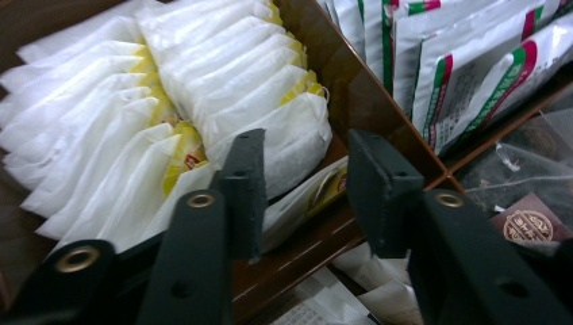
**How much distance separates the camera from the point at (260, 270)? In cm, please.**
I'd say 12.6 cm.

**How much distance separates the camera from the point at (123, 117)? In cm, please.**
I'd say 10.8 cm.

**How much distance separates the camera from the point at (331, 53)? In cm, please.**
I'd say 12.5 cm.

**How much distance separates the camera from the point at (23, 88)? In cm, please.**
I'd say 10.2 cm.

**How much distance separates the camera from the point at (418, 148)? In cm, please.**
I'd say 10.6 cm.

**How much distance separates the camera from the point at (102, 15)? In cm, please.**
I'd say 11.6 cm.

